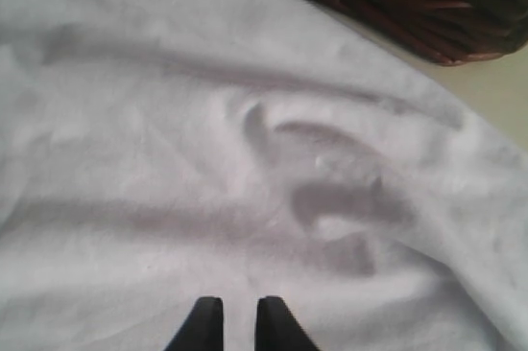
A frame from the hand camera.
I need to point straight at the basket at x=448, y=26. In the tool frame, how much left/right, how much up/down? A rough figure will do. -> Right by 9 cm and up by 7 cm
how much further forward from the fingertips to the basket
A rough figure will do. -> 12 cm
